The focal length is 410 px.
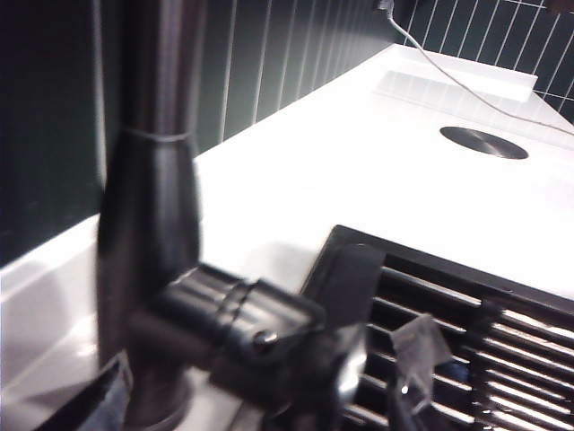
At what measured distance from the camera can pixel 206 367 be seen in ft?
0.487

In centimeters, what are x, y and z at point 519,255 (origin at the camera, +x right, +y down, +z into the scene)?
(23.1, 4.0, 42.1)

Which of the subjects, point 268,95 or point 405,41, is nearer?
point 268,95

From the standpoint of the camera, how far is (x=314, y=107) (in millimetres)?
605

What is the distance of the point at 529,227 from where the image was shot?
1.593 feet

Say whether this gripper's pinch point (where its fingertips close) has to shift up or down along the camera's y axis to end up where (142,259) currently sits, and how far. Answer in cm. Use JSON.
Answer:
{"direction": "up", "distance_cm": 2.2}

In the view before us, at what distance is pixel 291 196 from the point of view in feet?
1.451

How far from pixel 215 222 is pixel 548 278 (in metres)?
0.318

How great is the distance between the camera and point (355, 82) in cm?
86.7

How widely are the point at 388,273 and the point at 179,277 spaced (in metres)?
0.238

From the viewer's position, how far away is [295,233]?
0.377 meters

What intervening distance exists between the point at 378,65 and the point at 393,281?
0.998m

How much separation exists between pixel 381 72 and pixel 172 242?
118.5 centimetres

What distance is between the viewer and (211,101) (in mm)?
334

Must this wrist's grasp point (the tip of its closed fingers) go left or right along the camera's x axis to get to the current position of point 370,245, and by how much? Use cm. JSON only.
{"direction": "right", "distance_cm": 7.9}

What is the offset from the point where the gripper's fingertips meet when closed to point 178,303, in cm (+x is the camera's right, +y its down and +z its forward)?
(-3.4, -0.5, 5.8)

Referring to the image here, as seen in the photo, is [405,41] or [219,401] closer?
[219,401]

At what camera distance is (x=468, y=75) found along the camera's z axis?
61.87 inches

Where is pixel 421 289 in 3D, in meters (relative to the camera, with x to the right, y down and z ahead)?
(0.110, 0.063, 0.355)

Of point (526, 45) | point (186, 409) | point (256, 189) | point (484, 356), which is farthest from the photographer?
point (526, 45)

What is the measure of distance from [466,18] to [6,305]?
1.820 m

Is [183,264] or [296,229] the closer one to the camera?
[183,264]

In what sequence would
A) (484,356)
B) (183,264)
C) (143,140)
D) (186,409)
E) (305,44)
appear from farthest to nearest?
(305,44)
(484,356)
(186,409)
(183,264)
(143,140)

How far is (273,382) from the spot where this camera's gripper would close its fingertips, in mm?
49

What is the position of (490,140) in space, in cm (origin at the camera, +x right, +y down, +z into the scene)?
(39.0, -15.2, 81.6)

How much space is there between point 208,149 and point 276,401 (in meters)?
0.258

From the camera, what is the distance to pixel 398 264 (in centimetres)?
36.6
